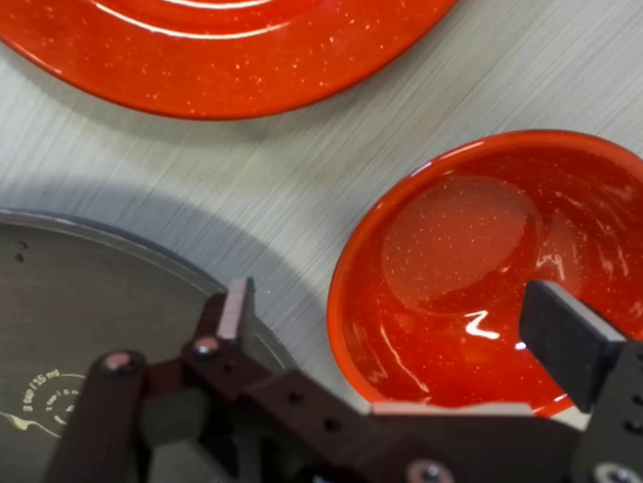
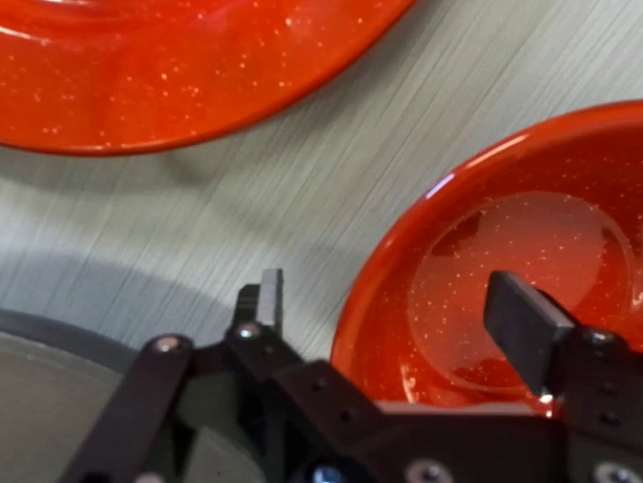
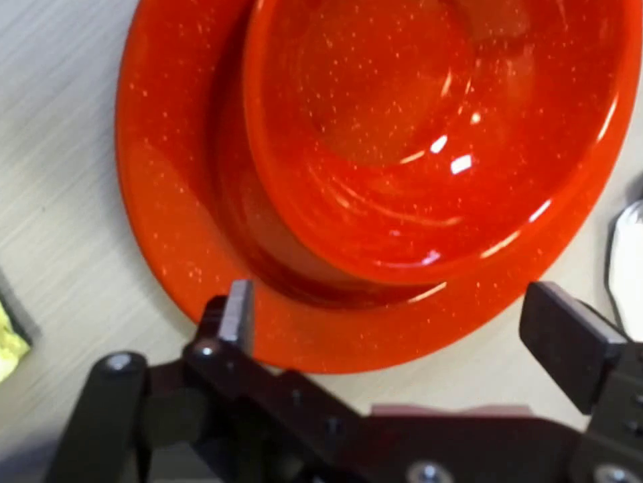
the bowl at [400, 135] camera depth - 25 cm.
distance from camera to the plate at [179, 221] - 21 cm.
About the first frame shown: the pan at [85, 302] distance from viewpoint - 27 cm.
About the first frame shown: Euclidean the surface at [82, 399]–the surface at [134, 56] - 16 cm.
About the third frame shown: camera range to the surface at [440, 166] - 26 cm.
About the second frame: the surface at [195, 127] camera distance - 15 cm.
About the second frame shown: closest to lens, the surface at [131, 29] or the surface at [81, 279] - The surface at [131, 29].
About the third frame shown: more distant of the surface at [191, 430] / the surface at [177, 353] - The surface at [177, 353].
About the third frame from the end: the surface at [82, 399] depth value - 9 cm.
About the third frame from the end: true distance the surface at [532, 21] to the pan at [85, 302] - 27 cm.
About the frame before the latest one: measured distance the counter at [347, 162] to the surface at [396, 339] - 7 cm.
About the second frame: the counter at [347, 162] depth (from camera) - 18 cm.
